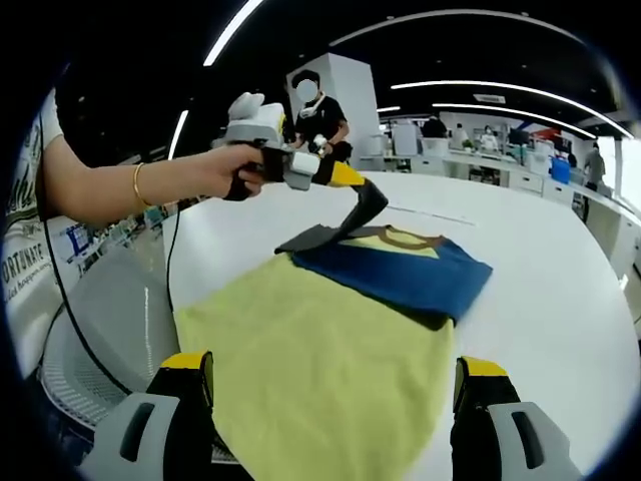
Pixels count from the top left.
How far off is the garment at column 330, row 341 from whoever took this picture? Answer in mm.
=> 207 millimeters.
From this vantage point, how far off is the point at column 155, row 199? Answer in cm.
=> 18.8 centimeters.
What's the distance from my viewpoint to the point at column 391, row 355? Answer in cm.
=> 17.8 centimeters.
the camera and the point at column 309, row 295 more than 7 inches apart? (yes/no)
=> Yes.
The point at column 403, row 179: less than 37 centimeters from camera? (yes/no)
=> No.
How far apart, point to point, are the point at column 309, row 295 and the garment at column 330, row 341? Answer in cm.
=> 8.3 centimeters.
